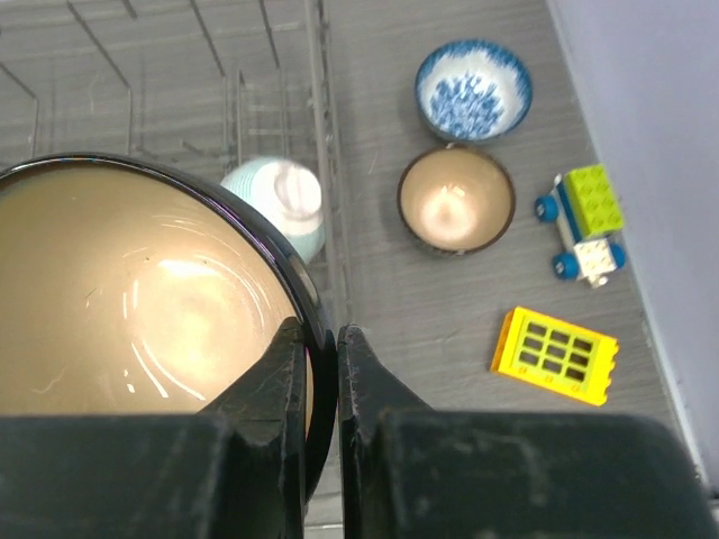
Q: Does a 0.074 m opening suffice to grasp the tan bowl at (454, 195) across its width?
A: nope
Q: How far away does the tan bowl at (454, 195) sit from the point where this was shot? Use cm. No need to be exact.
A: 51
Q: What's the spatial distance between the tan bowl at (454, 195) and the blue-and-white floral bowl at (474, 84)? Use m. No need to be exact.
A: 0.13
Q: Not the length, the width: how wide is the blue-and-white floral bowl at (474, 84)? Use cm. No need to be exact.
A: 11
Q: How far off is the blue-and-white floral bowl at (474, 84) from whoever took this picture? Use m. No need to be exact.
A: 0.54
